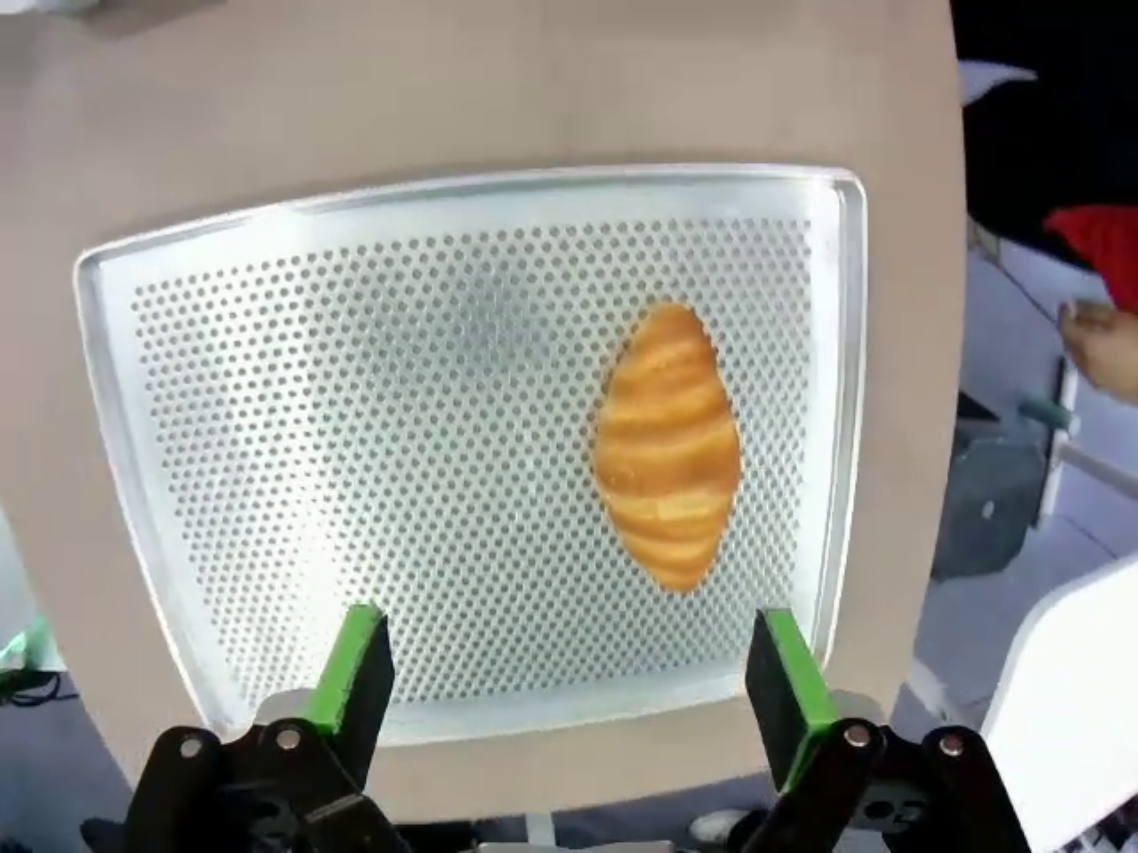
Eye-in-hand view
Were the golden croissant and the perforated metal tray at (349, 386) placed side by side, the wider one would be the perforated metal tray.
Left/right direction to push the perforated metal tray at (349, 386) to the golden croissant: right.
